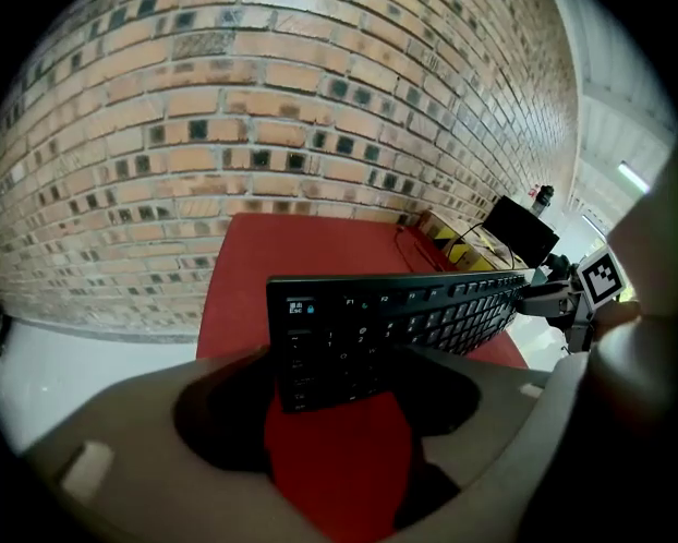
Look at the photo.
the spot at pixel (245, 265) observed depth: 256 millimeters
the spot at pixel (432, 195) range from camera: 538 millimeters
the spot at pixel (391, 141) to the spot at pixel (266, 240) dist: 402 millimeters
